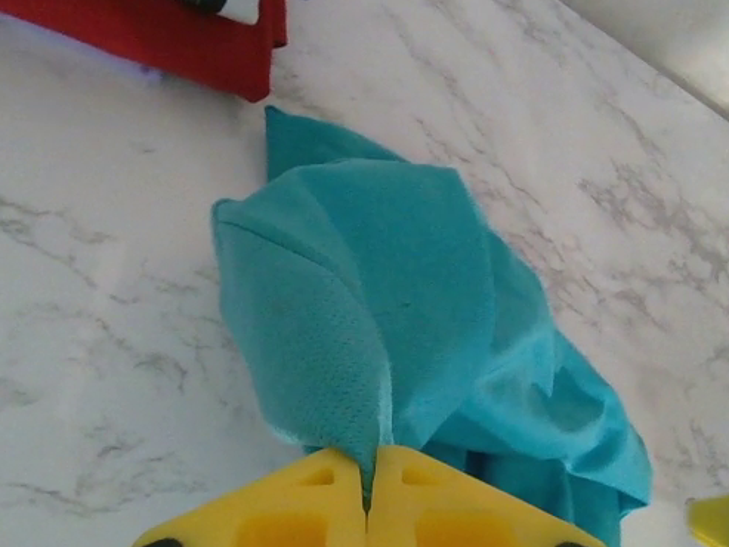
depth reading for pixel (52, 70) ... 28.1 cm
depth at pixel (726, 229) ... 55.8 cm
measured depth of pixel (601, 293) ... 44.4 cm
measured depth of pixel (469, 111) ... 41.9 cm
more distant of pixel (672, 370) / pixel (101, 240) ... Pixel (672, 370)
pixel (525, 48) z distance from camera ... 46.9 cm
